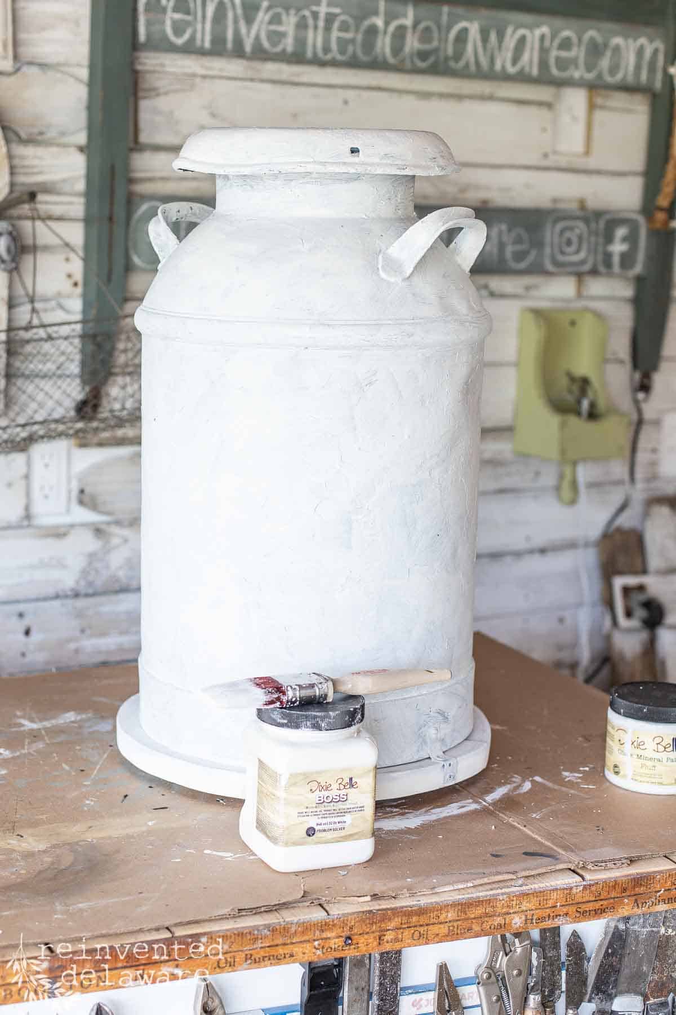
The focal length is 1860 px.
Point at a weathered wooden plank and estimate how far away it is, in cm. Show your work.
Location: (370, 78)
Edge pixels: (135, 58), (650, 102)
Size in the image = √((650 - 135)² + (102 - 58)²) = 517 px
True size ≈ 64.4 cm
Depth = focal length × true size / size in the image = 1860 × 64.4 / 517 = 231.7 cm
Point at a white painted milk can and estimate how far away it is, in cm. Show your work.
Location: (306, 444)
Edge pixels: (235, 794), (327, 134)
Size in the image = √((327 - 235)² + (794 - 134)²) = 666 px
True size ≈ 62.1 cm
Depth = focal length × true size / size in the image = 1860 × 62.1 / 666 = 173.4 cm
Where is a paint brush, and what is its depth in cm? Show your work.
Location: (315, 687)
Edge pixels: (208, 697), (449, 675)
Size in the image = √((449 - 208)² + (697 - 675)²) = 242 px
True size ≈ 21.4 cm
Depth = focal length × true size / size in the image = 1860 × 21.4 / 242 = 164.5 cm
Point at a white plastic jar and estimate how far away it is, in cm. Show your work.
Location: (310, 786)
Edge pixels: (302, 869), (320, 705)
Size in the image = √((320 - 302)² + (869 - 705)²) = 165 px
True size ≈ 14.3 cm
Depth = focal length × true size / size in the image = 1860 × 14.3 / 165 = 161.2 cm
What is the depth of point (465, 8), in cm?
236.4
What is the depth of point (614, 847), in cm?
169.4
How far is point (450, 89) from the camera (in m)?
2.39
